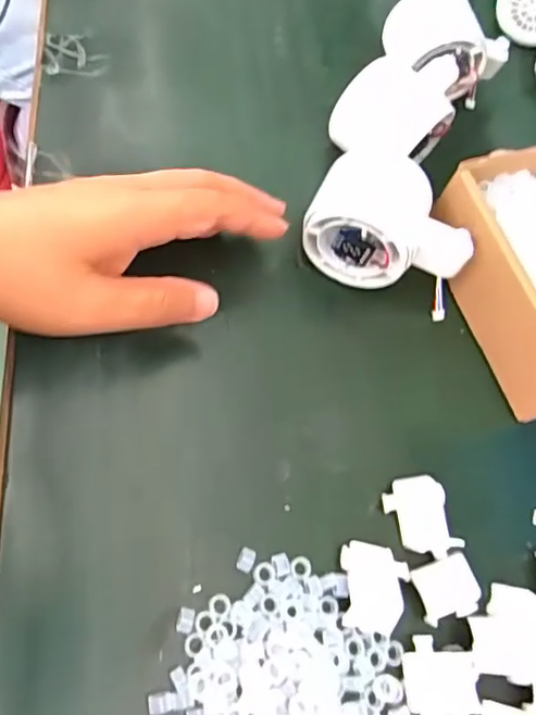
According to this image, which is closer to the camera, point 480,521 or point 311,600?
point 311,600

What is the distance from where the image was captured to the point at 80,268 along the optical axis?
9.36 inches

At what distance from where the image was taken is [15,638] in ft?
0.783

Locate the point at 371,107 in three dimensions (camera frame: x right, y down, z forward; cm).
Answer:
(5.8, -14.2, 33.5)

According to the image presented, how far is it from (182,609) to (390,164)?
23.9 cm

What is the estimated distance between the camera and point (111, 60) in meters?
0.361

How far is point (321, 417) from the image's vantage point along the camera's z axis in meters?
0.307

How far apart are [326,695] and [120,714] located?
0.260 ft

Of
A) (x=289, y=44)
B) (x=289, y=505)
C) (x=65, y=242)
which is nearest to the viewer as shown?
(x=65, y=242)

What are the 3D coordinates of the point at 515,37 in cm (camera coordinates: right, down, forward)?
(19.2, -24.9, 46.1)

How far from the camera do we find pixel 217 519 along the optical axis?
10.76 inches

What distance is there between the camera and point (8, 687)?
0.763ft

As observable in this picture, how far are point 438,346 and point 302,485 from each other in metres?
0.115

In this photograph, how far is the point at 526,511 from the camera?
311 millimetres

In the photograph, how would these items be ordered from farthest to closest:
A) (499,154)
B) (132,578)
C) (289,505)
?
(499,154) > (289,505) > (132,578)

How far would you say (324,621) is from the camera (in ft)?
0.855

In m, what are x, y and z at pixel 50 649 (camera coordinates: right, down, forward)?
(-0.085, 0.112, 0.241)

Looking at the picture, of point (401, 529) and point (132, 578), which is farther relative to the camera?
point (401, 529)

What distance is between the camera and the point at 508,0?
17.50 inches

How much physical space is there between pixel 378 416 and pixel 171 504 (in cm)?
11.4

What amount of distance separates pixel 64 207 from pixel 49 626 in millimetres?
167

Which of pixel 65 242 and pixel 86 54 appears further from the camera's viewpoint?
pixel 86 54

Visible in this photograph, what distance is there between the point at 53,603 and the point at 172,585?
4.7cm
